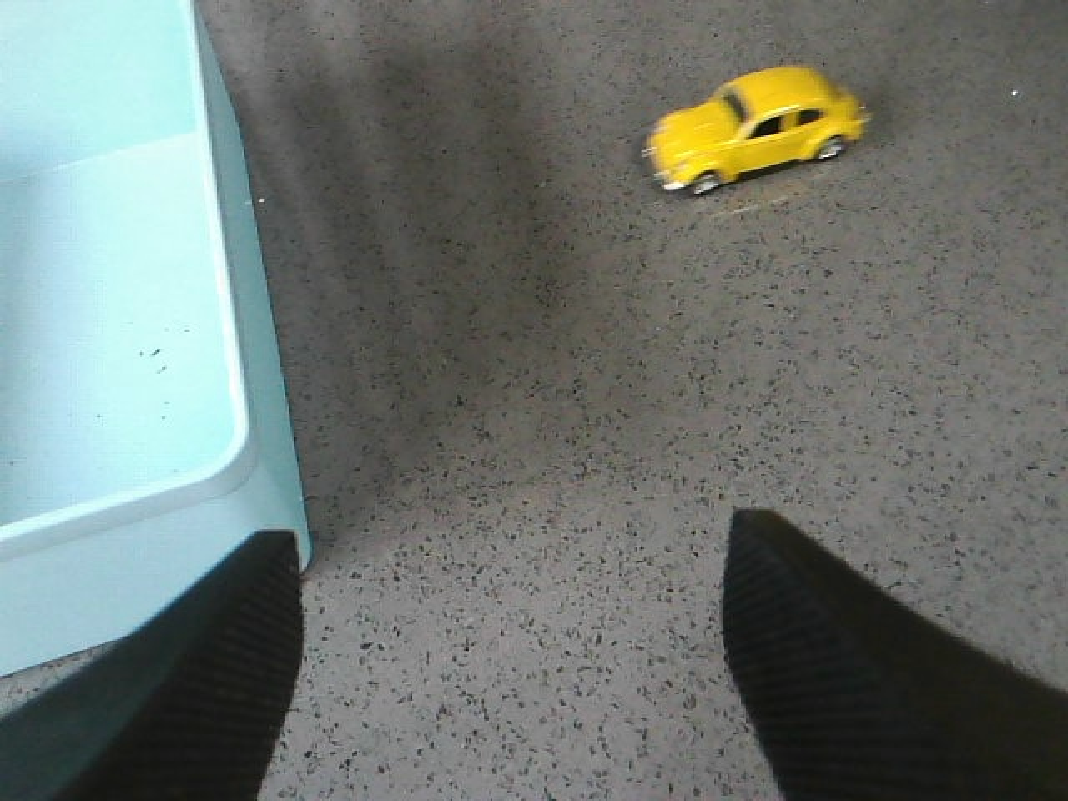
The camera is 31cm above the counter.
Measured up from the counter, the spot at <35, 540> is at 10cm.
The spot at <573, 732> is 0cm above the counter.
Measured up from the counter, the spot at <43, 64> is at 7cm.
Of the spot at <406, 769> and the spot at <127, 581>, the spot at <406, 769> is lower.
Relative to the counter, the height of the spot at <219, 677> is 22cm.
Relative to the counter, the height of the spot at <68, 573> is 7cm.
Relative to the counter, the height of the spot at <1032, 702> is 23cm.
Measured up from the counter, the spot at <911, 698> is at 23cm.
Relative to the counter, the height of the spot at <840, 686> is 22cm.
